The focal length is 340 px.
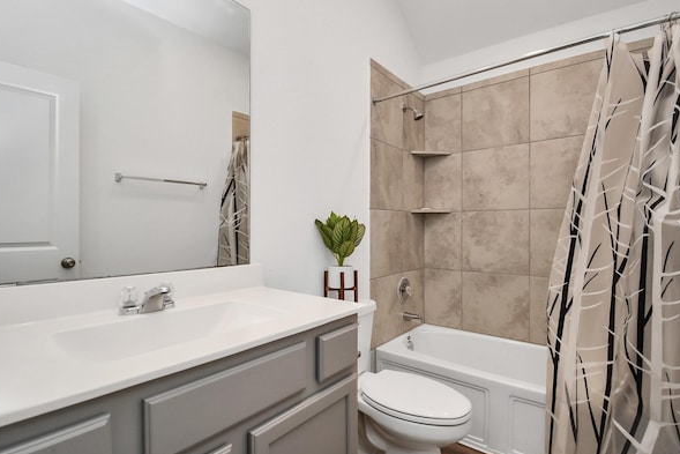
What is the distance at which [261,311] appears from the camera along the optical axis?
1051 millimetres

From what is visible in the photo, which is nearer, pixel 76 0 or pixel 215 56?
pixel 76 0

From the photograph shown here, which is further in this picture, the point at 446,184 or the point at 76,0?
the point at 446,184

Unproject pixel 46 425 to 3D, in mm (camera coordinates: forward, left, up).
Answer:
(470, 411, -278)

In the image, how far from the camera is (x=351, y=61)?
75.4 inches

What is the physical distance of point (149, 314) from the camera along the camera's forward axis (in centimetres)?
94

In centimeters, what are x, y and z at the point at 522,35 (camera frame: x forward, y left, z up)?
(228, -120, 126)

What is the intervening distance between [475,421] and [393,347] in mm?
545

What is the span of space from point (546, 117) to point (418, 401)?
6.01ft

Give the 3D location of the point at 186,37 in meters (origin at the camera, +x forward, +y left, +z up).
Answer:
(1.20, 0.55, 0.67)

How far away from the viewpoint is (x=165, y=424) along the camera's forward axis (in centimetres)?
59

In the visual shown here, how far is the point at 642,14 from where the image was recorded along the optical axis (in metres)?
1.96

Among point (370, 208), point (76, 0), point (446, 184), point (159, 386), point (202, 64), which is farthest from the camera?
point (446, 184)

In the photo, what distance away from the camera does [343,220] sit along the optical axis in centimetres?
162

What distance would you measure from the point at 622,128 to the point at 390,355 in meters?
1.52

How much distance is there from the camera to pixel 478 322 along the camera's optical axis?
2.34 m

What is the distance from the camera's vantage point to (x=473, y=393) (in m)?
1.74

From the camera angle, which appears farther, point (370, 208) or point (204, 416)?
point (370, 208)

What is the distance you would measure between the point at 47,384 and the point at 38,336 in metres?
0.33

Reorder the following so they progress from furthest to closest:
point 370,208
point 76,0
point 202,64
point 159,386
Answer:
point 370,208 → point 202,64 → point 76,0 → point 159,386

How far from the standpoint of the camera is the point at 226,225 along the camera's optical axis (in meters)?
1.29

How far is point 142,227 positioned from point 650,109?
1.83 metres

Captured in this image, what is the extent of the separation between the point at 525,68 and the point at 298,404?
236cm
